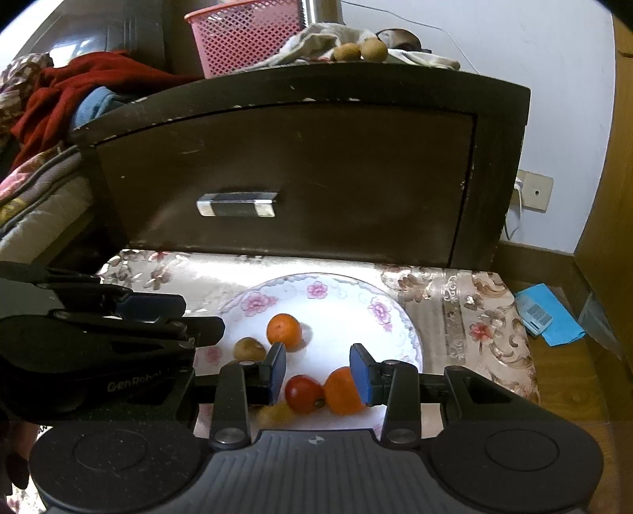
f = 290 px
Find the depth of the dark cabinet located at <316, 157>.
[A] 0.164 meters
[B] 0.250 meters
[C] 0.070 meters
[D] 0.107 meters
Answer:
B
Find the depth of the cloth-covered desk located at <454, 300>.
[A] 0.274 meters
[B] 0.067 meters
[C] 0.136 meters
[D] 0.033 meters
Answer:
A
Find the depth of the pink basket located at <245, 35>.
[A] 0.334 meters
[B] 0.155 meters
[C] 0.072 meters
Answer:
A
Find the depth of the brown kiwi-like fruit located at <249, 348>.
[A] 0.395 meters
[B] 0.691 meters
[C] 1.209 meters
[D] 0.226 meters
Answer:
D
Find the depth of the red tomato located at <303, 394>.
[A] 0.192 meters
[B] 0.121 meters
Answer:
A
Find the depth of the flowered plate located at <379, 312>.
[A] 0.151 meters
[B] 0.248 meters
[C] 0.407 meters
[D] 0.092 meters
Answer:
B
